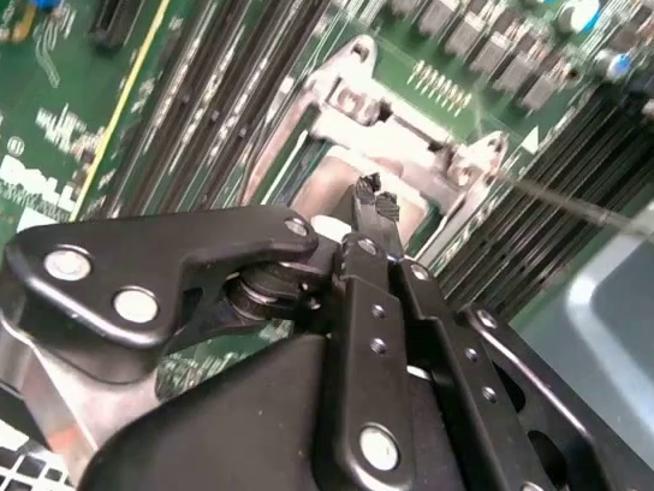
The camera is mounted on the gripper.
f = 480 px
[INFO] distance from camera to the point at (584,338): 6.8 in
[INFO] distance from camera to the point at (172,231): 3.5 in
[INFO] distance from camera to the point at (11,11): 4.9 in
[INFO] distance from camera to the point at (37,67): 5.9 in
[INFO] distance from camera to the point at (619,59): 5.6 in
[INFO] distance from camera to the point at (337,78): 5.9 in
